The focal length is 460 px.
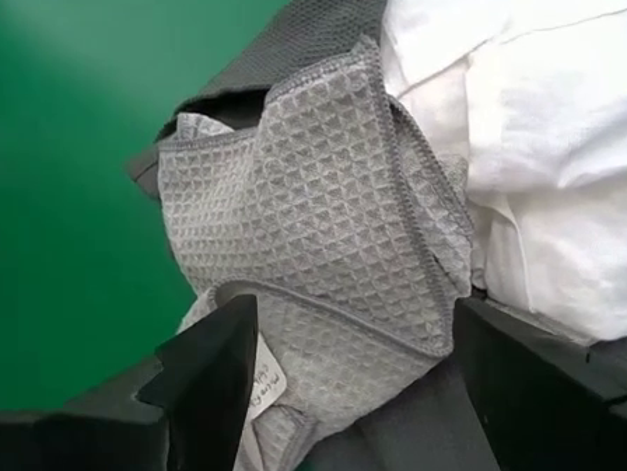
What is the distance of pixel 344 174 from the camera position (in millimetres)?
182

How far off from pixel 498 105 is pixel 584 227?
5.8cm

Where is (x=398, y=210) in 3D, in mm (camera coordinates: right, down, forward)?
(33, -9, 176)

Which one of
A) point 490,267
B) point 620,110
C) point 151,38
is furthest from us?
point 151,38

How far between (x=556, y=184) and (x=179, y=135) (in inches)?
7.32

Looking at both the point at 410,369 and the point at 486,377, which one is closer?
the point at 486,377

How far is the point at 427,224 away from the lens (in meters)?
0.176

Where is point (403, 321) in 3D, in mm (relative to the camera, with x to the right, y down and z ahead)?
(38, 36, 191)

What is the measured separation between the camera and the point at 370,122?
17.4 centimetres

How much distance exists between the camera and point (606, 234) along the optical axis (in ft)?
0.567

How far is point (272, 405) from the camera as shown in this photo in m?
0.218

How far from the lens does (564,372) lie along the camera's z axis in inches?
2.71

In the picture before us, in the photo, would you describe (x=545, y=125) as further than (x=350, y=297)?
No

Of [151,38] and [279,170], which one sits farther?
[151,38]

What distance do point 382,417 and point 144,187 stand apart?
19.5cm

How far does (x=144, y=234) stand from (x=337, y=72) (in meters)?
0.191

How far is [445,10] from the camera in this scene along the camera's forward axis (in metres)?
0.208

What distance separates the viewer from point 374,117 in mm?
174

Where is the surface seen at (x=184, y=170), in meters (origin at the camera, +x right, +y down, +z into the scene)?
(-0.069, -0.035, 0.245)

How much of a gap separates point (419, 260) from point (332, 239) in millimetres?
36

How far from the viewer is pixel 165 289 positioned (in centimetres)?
28.9

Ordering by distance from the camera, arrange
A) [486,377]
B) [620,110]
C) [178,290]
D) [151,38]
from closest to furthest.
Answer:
[486,377]
[620,110]
[178,290]
[151,38]

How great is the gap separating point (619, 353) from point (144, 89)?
1.100ft
